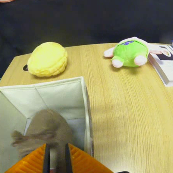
Seen from the camera, of the wooden table at (154, 131) and the yellow plush toy at (47, 59) the further one is the yellow plush toy.
Seen from the camera, the green plush toy at (128, 53) lies at a depth of 40 cm.
The spot at pixel (152, 53) has a depth from the camera of 41 cm.
The distance between the lens and the spot at pixel (86, 157) is 10 cm.
The spot at pixel (10, 37) is at a depth of 62 cm.
The spot at pixel (74, 157) lies at roughly 10 cm from the camera.
In this image, the depth of the spot at pixel (132, 85) is roughly 41 cm.
